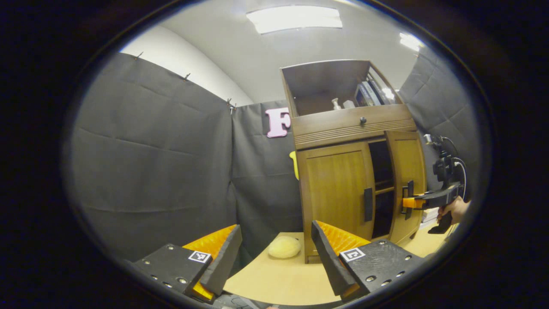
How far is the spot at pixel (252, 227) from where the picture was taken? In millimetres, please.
about 956 millimetres
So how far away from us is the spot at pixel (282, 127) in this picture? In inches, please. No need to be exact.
about 41 inches
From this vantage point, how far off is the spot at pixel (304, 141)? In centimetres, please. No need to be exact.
about 45 centimetres
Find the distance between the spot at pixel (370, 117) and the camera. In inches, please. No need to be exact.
about 15 inches
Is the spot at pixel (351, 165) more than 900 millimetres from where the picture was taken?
no
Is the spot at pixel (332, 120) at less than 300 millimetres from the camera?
no
